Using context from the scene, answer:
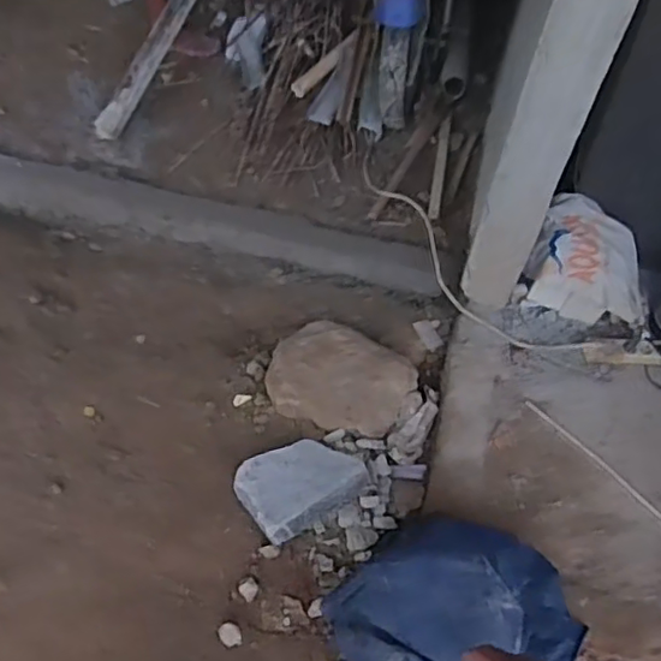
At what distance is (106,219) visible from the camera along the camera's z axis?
218.2 centimetres

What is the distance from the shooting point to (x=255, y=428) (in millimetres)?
1675

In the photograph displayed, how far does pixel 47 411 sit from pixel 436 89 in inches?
62.76

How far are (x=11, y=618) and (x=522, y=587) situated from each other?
1015 mm

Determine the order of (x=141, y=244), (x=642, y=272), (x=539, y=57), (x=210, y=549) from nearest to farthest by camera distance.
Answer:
1. (x=539, y=57)
2. (x=210, y=549)
3. (x=642, y=272)
4. (x=141, y=244)

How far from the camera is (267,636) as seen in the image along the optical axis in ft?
4.683

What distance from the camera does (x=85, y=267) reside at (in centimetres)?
208.8

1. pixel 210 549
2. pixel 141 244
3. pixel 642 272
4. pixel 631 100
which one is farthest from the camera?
pixel 141 244

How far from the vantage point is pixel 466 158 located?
91.69 inches

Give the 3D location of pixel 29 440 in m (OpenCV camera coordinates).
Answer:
(-0.708, 0.259, 1.636)

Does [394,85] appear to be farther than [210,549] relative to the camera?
Yes

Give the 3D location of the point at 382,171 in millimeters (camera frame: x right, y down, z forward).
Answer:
(166, -505, 2206)

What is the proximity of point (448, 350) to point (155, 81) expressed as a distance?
1383mm

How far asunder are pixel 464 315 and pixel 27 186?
141.4 centimetres

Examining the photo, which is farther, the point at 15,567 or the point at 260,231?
the point at 260,231

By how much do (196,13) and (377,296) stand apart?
144.9 cm

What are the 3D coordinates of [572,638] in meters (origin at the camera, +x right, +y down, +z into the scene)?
(0.451, 0.574, 1.296)

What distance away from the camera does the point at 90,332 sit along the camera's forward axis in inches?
73.21

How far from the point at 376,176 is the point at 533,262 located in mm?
595

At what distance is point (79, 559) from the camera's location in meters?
1.507

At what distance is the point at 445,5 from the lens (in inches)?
84.59

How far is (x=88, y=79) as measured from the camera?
2.436m

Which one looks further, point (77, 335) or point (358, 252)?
point (358, 252)
